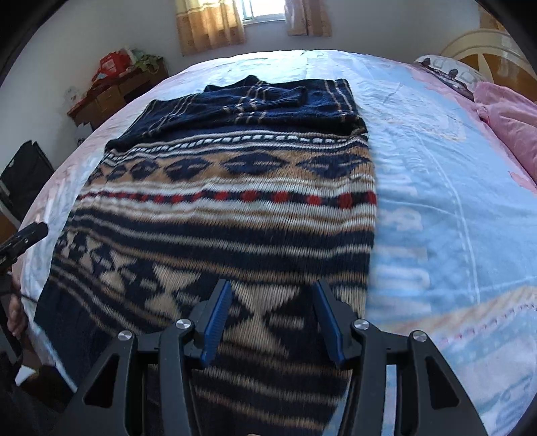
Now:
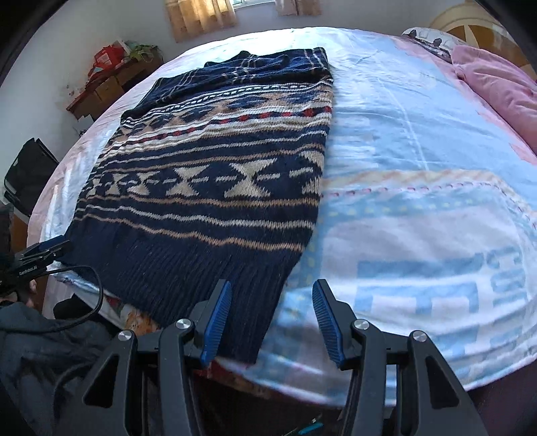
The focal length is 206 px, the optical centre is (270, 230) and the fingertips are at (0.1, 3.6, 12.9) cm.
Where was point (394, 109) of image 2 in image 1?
[448, 196]
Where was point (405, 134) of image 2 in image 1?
[460, 244]
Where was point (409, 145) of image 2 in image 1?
[465, 263]
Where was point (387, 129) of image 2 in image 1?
[441, 235]
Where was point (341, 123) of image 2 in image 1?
[387, 221]
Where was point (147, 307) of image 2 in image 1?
out of view
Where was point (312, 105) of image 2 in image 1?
[350, 188]
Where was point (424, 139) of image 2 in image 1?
[478, 247]
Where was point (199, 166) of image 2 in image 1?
[187, 273]
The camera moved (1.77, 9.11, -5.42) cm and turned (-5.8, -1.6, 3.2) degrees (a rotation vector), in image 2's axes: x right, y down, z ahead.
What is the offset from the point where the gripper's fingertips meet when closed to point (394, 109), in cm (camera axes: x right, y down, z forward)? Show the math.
Same point in image 1: (448, 196)
Lens distortion: too large to triangulate
Depth by eye ≈ 18.7 cm
Right of the camera ≈ 15.2 cm
Down from the camera ≈ -14.9 cm
Offset = (right, down, depth) - fingertips = (15.2, -14.9, 18.7) - (0.1, 3.6, 12.9) = (15.1, -18.5, 5.8) cm
Would closing now pinch that exact spot? no
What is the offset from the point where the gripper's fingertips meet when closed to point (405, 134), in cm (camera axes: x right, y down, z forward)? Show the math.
Same point in image 1: (460, 244)
Lens distortion: too large to triangulate
Depth by eye ≈ 16.3 cm
Right of the camera ≈ 13.9 cm
Down from the camera ≈ -9.9 cm
Offset = (right, down, depth) - fingertips = (13.9, -9.9, 16.3) - (0.1, 3.6, 12.9) = (13.8, -13.5, 3.4) cm
Would closing now pinch that exact spot? no
